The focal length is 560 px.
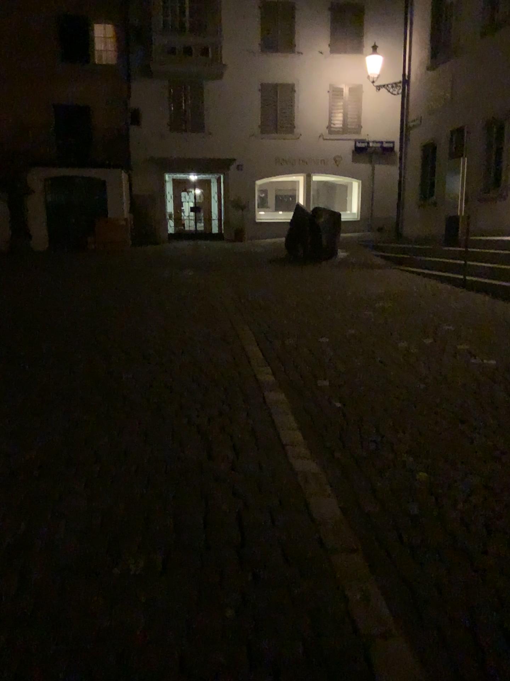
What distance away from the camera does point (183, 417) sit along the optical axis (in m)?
3.49

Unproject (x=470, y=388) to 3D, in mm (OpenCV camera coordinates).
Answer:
(1515, 388, 3949)

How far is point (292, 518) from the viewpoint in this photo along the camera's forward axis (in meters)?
2.41

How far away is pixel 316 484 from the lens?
2.70 metres

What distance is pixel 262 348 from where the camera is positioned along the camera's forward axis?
498 cm

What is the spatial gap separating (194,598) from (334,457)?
126cm

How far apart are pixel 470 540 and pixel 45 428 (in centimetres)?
232

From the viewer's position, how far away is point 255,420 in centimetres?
348

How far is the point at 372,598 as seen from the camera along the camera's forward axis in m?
1.93

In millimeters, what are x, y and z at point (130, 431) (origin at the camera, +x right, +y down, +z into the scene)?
(-718, 567, 3268)

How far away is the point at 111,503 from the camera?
249 cm

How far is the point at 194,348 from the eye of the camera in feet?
16.3

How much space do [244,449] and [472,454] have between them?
1.21 meters

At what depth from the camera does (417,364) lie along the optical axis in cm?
448

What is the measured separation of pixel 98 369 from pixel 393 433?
7.62 ft

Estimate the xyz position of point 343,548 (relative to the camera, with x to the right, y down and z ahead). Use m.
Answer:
(0.35, 0.85, 2.24)
